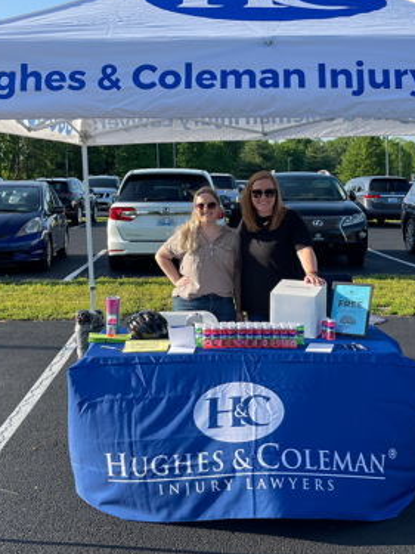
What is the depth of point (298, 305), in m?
3.684
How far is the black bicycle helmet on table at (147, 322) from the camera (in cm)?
368.8
